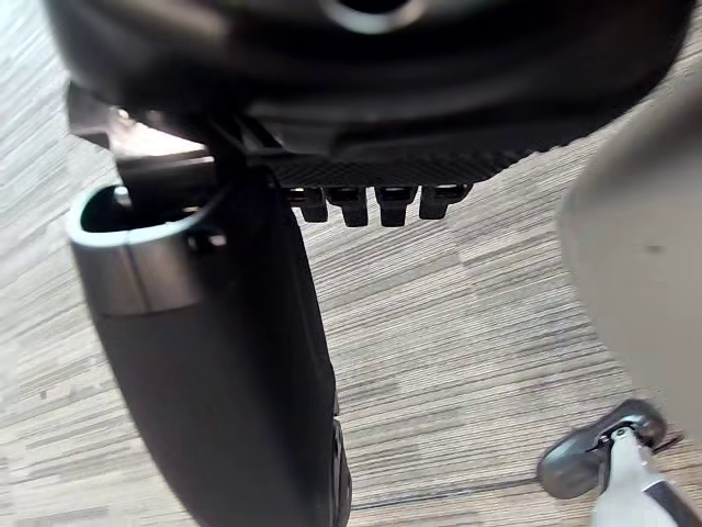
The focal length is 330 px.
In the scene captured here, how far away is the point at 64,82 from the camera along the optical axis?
1080 millimetres

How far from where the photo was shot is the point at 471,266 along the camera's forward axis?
582 millimetres

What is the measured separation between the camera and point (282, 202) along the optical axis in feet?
0.22

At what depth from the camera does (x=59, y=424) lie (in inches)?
35.75

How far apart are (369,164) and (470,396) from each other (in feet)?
1.93

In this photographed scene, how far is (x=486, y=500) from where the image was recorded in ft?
1.80

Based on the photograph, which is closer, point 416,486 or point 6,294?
point 416,486

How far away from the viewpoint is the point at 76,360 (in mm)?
907

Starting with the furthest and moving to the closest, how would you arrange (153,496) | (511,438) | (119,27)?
1. (153,496)
2. (511,438)
3. (119,27)

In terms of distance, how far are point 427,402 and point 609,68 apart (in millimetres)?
614

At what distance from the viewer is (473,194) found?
0.59m

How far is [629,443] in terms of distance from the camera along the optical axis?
434mm

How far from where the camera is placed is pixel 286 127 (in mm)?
52

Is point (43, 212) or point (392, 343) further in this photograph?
point (43, 212)

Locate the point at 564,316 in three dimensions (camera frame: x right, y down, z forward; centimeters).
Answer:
(32.9, 7.7, 52.9)

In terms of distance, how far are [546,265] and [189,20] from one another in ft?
1.98

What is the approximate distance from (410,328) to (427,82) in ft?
1.93

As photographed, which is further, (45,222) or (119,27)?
(45,222)

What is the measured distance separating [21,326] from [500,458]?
1379mm

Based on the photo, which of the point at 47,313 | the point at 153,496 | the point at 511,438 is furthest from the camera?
the point at 47,313

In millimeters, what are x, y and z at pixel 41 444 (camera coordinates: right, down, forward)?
(-917, 506, 929)

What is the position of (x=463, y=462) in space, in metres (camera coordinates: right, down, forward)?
(0.179, 0.330, 0.564)

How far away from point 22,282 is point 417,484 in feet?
4.29
